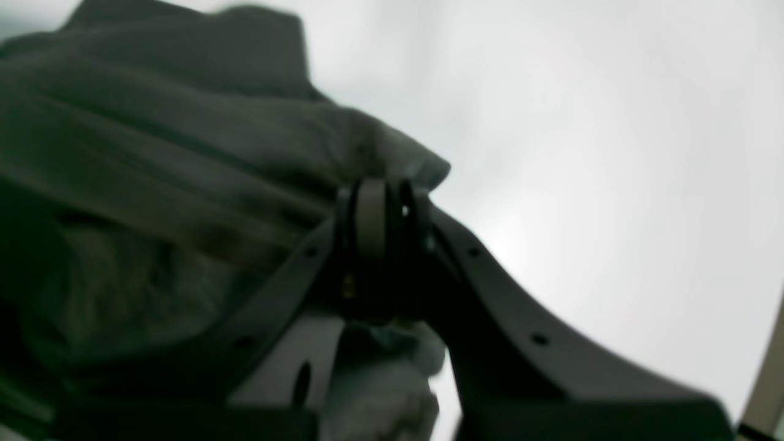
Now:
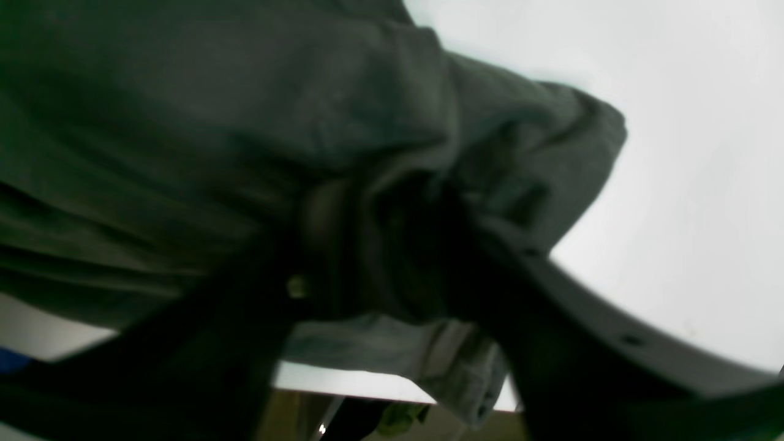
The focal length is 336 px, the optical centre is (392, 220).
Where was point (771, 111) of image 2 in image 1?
[622, 277]
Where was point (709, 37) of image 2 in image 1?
[552, 238]
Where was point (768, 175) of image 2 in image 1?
[641, 322]
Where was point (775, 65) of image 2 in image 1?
[612, 247]
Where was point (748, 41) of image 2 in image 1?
[584, 236]
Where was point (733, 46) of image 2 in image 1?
[573, 240]
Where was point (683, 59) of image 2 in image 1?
[536, 255]
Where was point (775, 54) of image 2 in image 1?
[609, 240]
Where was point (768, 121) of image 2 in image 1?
[623, 284]
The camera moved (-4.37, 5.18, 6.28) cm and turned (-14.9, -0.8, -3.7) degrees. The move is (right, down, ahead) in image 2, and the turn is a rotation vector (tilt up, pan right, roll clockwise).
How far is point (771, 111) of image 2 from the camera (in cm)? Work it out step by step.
In image 1: (622, 277)
Lens distortion: too large to triangulate
Estimated depth: about 18.9 cm
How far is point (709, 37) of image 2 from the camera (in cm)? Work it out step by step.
In image 1: (552, 238)
Lens distortion: small
Corrected for the turn = (552, 238) rotated by (14.9, 0.8, 3.7) degrees = (562, 160)
Shift in x = 562 - 709 = -147 px
Pixels from centre = 562 - 392 = 170 px
Depth = (focal length * move right - pixels from centre * move ahead) / shift = (336 * (-4.37) - 170 * 6.28) / (-147) = (-1468.32 - 1067.6) / (-147) = -2535.92 / (-147) = 17.3 cm
